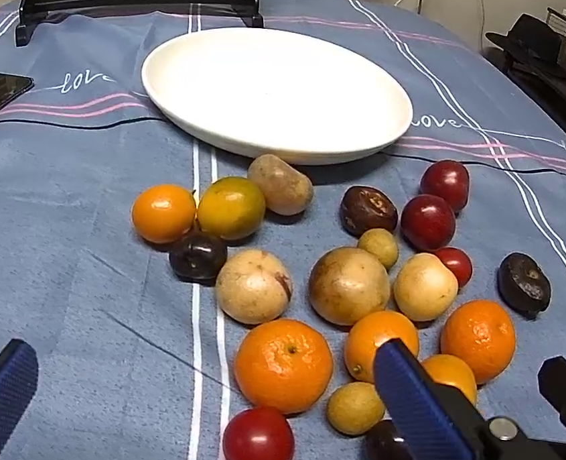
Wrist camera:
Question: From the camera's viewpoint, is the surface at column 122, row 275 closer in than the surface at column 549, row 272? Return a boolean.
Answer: True

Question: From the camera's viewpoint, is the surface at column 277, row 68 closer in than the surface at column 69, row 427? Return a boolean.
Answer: False

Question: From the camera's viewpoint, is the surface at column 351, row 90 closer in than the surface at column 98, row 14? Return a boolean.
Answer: True

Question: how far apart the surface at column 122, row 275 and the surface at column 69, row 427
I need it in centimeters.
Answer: 9.0 cm

